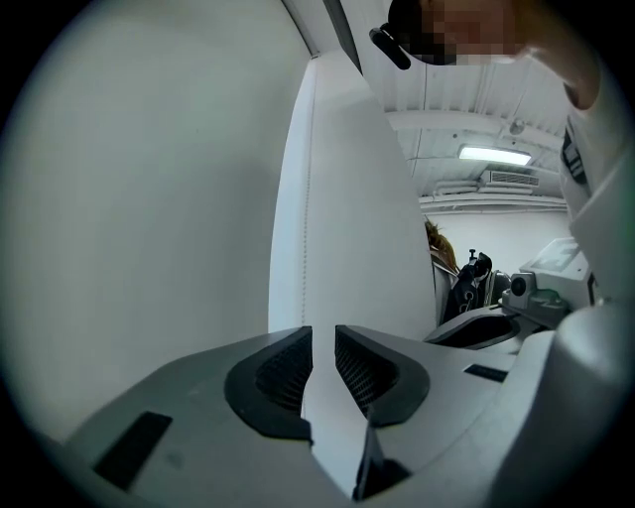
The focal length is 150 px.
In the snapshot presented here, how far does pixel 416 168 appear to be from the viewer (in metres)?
1.957

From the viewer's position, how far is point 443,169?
1.839 meters

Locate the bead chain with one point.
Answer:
(309, 198)

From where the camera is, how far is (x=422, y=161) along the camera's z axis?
5.924 ft

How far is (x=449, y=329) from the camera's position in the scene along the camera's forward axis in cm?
8.9

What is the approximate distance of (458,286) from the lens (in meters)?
0.398

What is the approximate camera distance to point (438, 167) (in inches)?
72.07

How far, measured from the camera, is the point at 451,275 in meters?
0.436
